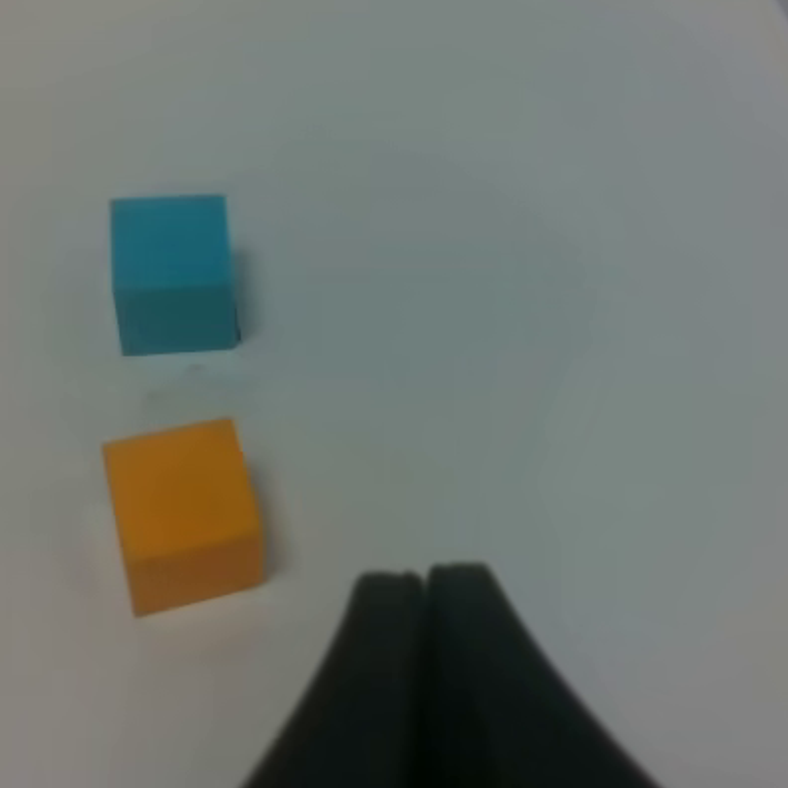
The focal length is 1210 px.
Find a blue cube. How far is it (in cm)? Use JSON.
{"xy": [174, 263], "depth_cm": 41.4}
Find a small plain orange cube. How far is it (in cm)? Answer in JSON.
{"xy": [192, 534], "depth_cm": 35.1}
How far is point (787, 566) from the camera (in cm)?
40.8
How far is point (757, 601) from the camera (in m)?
0.399
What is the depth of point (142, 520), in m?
0.352
